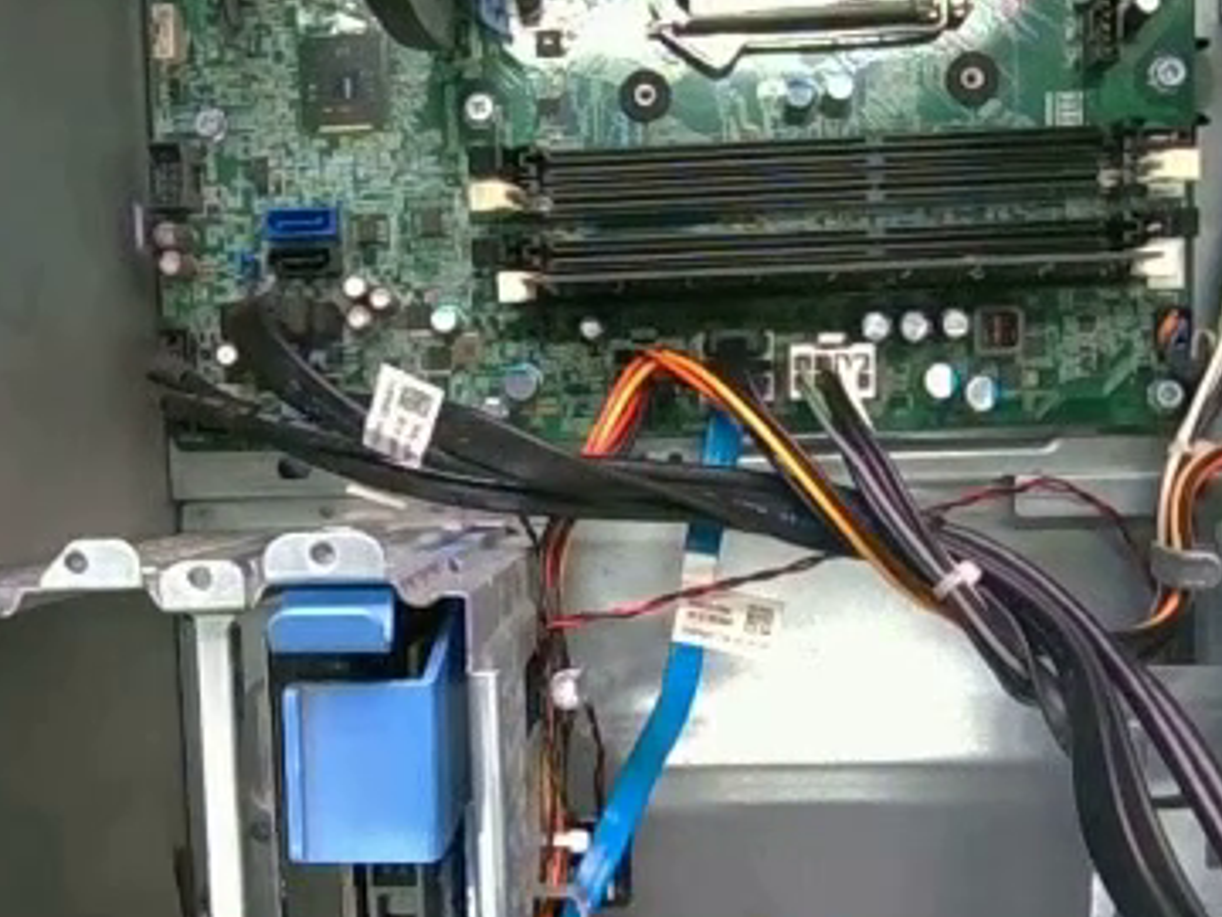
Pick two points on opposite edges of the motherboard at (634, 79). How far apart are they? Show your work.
Actual span: about 24.6 cm
Edge pixels: (151, 79), (1196, 79)
Apparent span = 1196 - 151 = 1045 px
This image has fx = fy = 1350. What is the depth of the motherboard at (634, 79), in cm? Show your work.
Depth = focal length * actual span / apparent span = 1350 * 24.6 / 1045 = 31.8 cm
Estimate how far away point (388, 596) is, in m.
0.191
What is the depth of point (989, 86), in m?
0.309
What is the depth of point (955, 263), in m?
0.288
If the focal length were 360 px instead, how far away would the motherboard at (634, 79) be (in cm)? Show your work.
Depth = focal length * actual span / apparent span = 360 * 24.6 / 1045 = 8.5 cm
